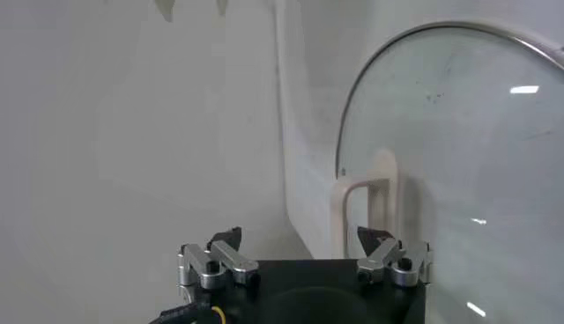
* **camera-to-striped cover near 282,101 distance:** Striped cover not visible
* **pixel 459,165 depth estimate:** 0.196m
